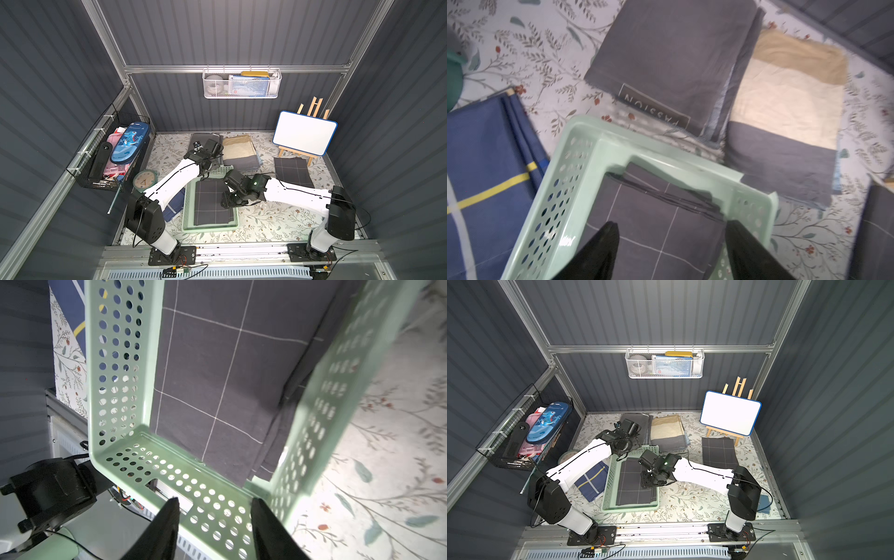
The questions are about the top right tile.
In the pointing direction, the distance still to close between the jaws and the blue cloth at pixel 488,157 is 11.1 centimetres.
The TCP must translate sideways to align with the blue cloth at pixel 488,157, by 23.9 centimetres left.
